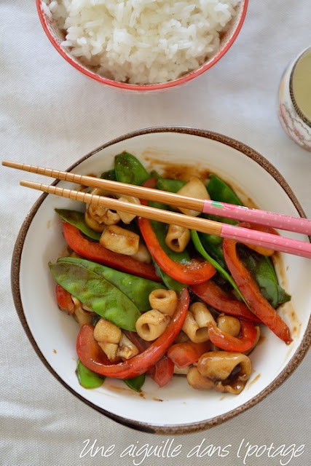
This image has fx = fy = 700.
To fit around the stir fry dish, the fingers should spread 0.18 metres.
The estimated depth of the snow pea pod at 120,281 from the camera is 0.46 metres.
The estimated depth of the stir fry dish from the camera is 0.47 metres.
